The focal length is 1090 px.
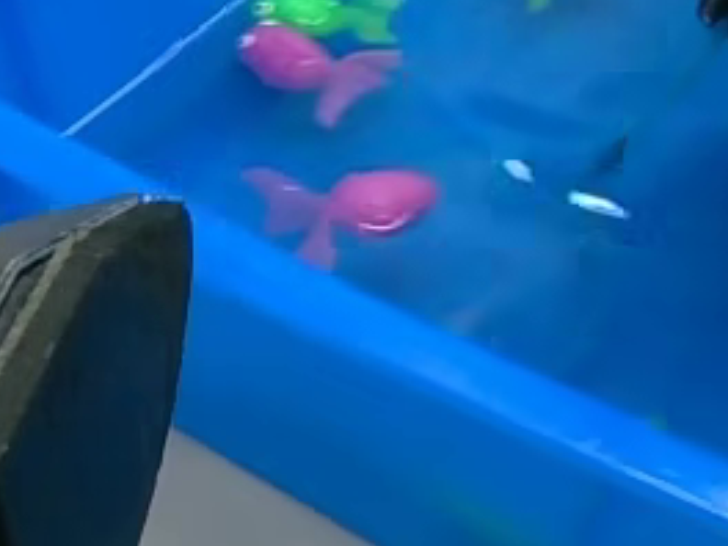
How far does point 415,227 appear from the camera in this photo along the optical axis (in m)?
0.239

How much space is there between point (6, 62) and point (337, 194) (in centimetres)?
7.3

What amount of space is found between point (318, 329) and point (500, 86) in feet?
0.466

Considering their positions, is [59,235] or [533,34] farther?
[533,34]

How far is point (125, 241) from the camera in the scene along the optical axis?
82mm

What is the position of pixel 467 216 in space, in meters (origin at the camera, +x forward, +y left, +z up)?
(0.242, -0.023, 0.013)

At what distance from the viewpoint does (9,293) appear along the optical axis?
72 millimetres

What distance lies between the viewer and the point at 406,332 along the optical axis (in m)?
0.147

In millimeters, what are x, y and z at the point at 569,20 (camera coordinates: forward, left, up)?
(292, -56, 69)

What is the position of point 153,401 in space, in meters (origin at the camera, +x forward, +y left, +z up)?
(0.089, 0.017, -0.010)

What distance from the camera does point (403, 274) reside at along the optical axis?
9.08 inches

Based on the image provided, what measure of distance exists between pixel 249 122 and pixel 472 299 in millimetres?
73

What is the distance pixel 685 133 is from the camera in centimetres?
25.8

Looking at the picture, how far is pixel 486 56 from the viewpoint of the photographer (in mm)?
280

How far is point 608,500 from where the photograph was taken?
0.144 metres

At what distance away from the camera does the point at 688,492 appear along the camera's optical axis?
0.128 meters

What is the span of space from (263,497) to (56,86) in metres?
0.101

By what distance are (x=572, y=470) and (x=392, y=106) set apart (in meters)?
0.142
